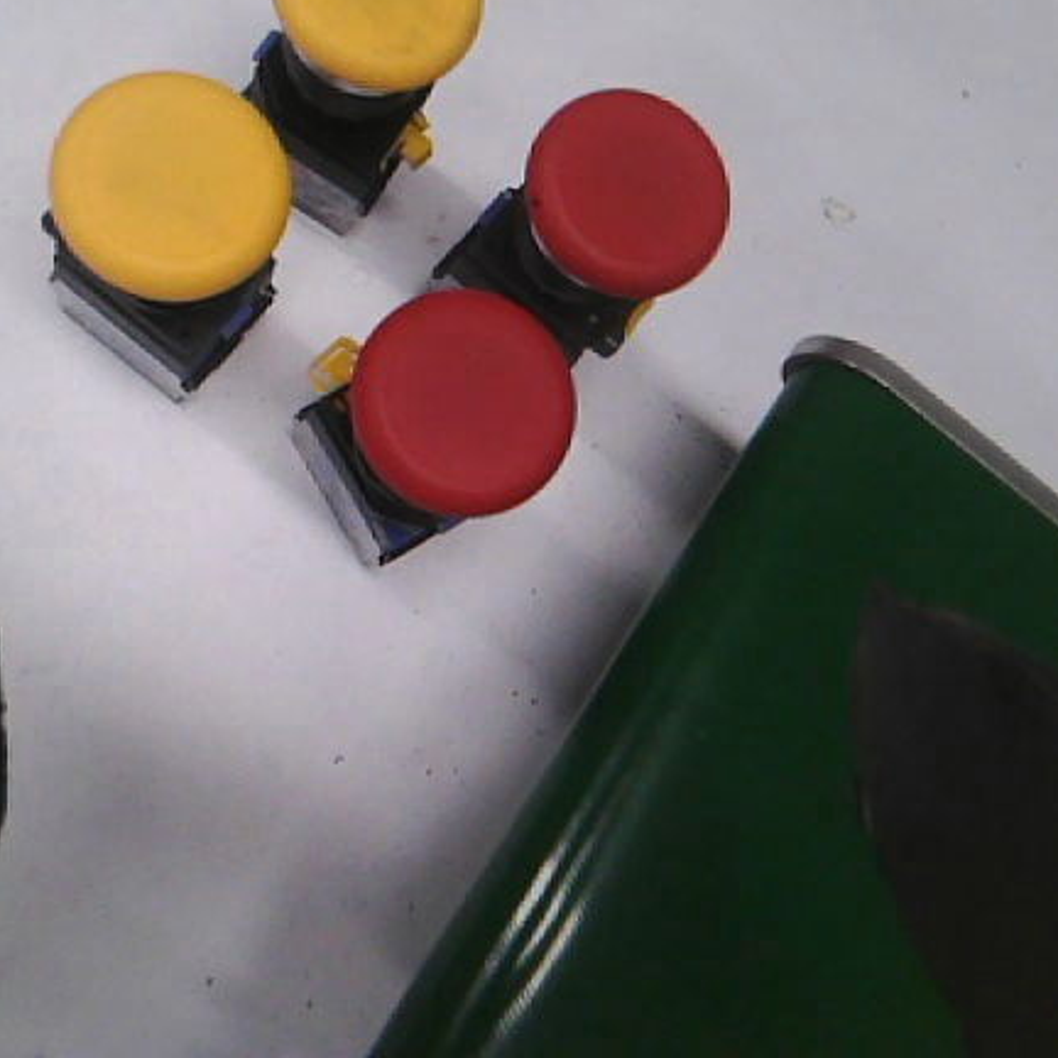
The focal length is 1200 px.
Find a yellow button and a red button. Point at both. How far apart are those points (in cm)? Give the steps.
Yellow button: pixel (167, 165), depth ≈ 19.4 cm
Red button: pixel (461, 390), depth ≈ 19.6 cm
Difference across the image ≈ 6.0 cm
Depth difference = 19.6 − 19.4 = 0.2 cm
Total distance = √(difference across the image² + depth difference²) = √(6.0² + 0.2²) = 6.0 cm
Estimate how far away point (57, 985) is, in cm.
23.2
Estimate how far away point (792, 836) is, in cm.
20.0
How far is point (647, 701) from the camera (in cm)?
20.1
